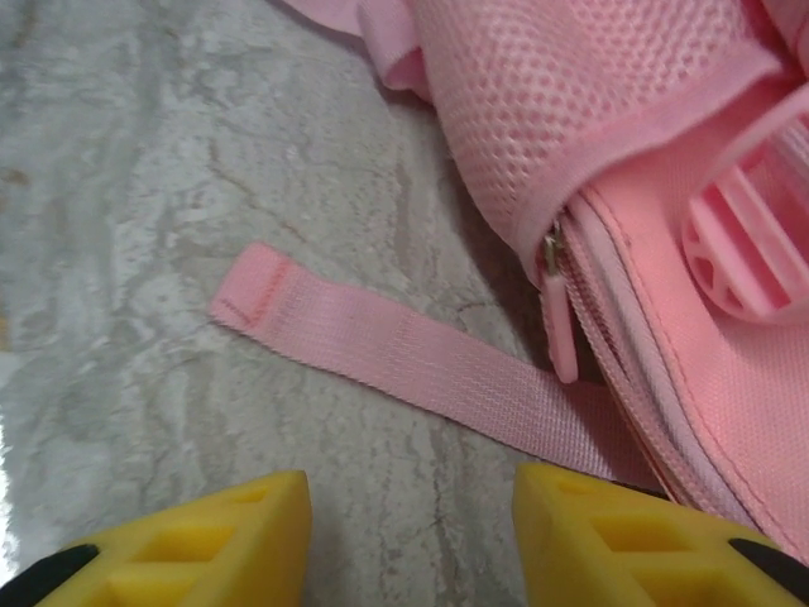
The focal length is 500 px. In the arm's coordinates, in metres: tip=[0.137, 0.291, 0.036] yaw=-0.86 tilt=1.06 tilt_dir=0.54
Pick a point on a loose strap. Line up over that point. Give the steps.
Loose strap: at (417, 361)
Going straight down, the gripper lands at: (385, 513)
Offset right in the picture ≈ 0.008 m
Offset up in the picture ≈ 0.038 m
Picture right, in the arm's axes = (cos(yaw), sin(yaw)) = (cos(-0.86), sin(-0.86)) = (0.652, -0.758)
Picture up, in the arm's axes = (-sin(yaw), cos(yaw)) = (0.758, 0.652)
Move = offset right × picture right + offset up × picture up = 0.008 × (0.652, -0.758) + 0.038 × (0.758, 0.652) = (0.034, 0.019) m
Goal = tip + move = (0.137, 0.291) + (0.034, 0.019) = (0.171, 0.310) m
Length of the move = √(0.034² + 0.019²) = 0.039 m
Lined up before moving (within 0.02 m)? 0.039 ≥ 0.02, so no
